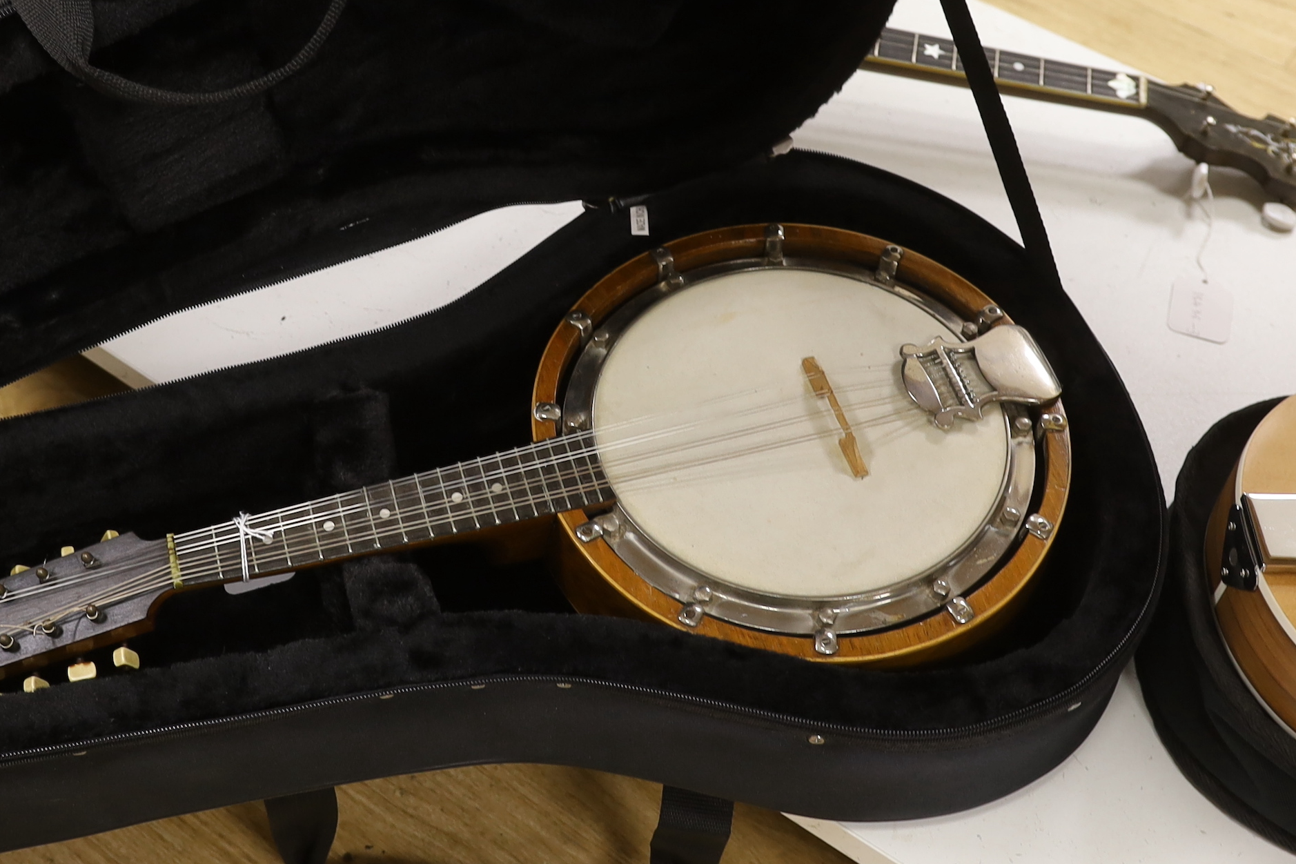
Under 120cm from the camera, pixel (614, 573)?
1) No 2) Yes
2)
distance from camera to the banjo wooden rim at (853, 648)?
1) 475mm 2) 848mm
2)
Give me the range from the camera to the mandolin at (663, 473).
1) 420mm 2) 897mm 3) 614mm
2)
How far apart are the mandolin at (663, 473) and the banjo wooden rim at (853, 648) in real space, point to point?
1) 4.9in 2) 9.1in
1)
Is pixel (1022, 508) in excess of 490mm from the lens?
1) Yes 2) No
1)
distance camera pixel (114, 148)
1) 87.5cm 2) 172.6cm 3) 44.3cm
1)
